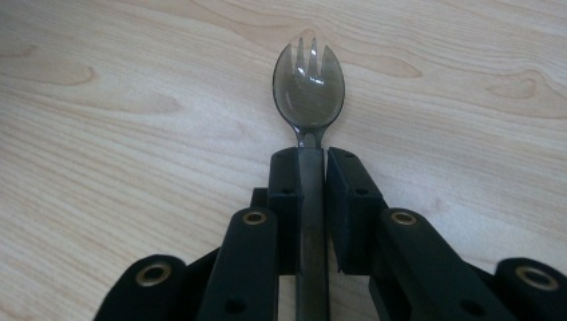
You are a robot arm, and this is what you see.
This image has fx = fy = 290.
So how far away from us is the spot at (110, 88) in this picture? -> About 14.1cm
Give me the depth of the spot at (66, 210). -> About 11.7cm
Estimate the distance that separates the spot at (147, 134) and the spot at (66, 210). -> About 4.4cm
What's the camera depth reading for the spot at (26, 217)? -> About 11.7cm
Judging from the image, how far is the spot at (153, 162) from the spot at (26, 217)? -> About 5.4cm
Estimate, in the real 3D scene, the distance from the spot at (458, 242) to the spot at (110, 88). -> About 16.5cm
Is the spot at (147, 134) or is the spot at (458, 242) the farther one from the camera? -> The spot at (147, 134)
